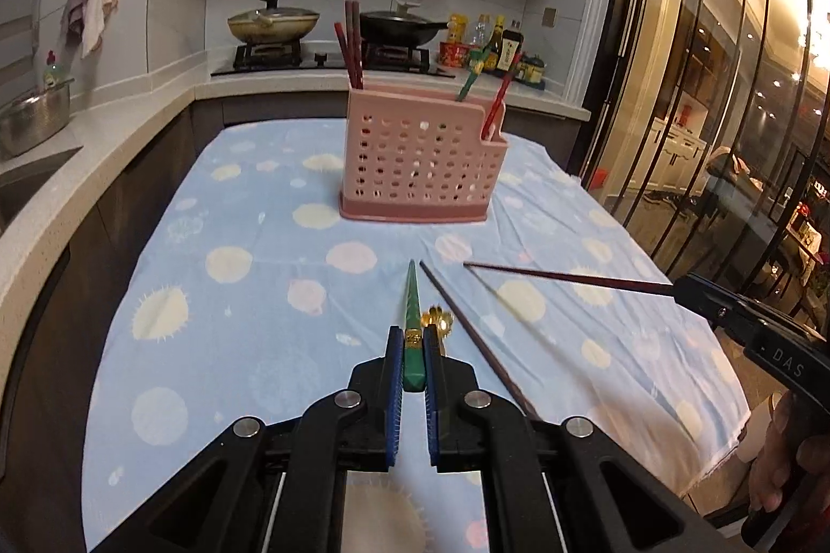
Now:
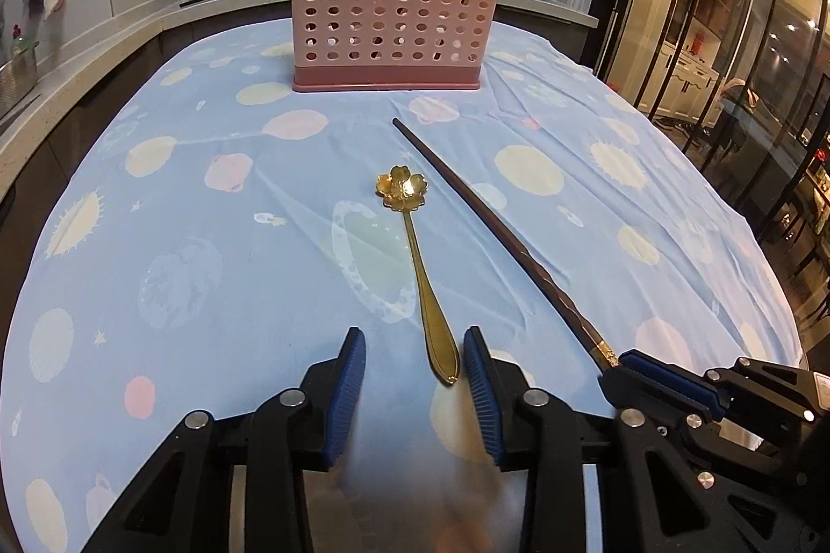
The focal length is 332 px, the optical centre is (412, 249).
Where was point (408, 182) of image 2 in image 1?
[441, 319]
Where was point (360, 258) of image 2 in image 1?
hidden
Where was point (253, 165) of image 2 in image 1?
[326, 294]
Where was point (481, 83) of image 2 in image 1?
[488, 215]
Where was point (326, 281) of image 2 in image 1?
hidden
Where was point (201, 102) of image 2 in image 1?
[261, 214]
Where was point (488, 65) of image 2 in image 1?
[494, 195]
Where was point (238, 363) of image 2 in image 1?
hidden
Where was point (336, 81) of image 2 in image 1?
[377, 214]
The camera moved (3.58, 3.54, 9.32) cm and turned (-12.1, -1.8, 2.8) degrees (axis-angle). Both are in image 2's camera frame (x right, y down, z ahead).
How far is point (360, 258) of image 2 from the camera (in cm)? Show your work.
In image 1: hidden, so can't triangulate
Estimated depth ~ 15.3 cm
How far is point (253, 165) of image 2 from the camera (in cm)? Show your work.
In image 1: (326, 294)
Lens distortion: too large to triangulate
Estimated depth ~ 18.9 cm
